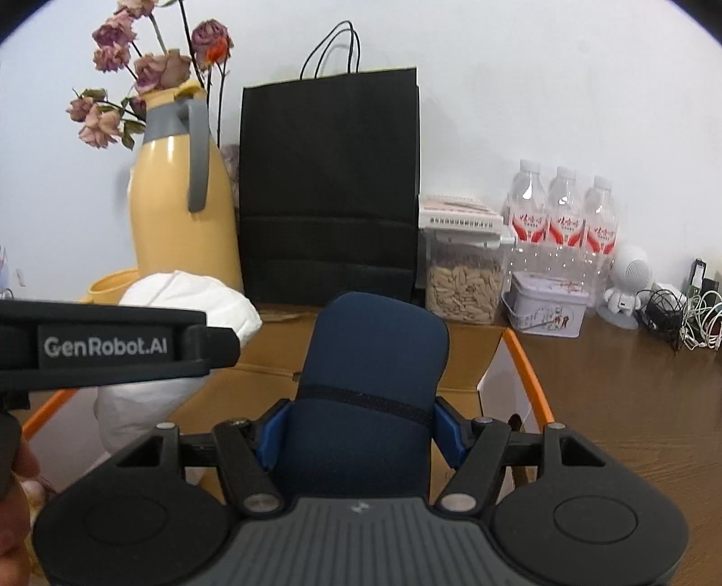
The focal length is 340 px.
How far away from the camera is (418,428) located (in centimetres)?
12.1

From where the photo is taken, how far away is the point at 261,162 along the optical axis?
414 millimetres

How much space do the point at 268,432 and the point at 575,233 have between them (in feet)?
1.620

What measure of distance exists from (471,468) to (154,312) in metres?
0.089

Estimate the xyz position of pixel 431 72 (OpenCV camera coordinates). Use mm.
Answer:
(105, -383, 395)

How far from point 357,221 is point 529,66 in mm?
379

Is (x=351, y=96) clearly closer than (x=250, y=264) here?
Yes

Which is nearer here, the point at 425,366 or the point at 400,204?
the point at 425,366

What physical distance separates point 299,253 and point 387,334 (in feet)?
1.131

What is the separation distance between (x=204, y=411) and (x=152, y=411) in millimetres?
153

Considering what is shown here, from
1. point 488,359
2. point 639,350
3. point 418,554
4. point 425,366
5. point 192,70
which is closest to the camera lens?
point 418,554

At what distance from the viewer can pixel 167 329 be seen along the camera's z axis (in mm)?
83

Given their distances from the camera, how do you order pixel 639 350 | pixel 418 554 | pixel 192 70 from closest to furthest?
1. pixel 418 554
2. pixel 192 70
3. pixel 639 350

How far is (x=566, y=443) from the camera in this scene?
0.077 meters

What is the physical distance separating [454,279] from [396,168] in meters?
0.155

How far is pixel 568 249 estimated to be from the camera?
0.421 metres

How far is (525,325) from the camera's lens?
1.321ft

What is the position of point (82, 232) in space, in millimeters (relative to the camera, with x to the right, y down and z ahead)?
(-791, -261, 677)

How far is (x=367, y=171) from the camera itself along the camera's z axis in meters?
0.387

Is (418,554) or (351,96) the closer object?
(418,554)

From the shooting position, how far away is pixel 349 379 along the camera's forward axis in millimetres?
128

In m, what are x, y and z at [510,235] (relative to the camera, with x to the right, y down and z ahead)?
(0.175, -0.105, 0.359)

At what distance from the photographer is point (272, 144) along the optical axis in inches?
15.75
